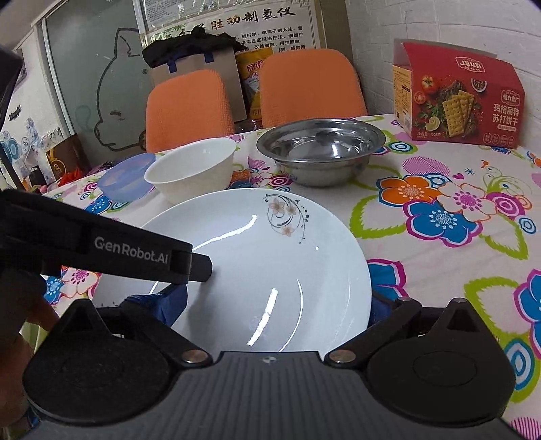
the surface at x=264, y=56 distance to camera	106.2 centimeters.
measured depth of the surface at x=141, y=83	118.4 centimeters.
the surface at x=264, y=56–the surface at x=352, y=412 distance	133.8 centimeters.
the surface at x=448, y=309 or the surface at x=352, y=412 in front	The surface at x=352, y=412.
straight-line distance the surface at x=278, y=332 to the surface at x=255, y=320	1.6 centimeters.
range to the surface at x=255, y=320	13.6 centimeters.
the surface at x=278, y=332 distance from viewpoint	12.8 centimeters.
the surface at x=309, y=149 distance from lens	30.2 centimeters.
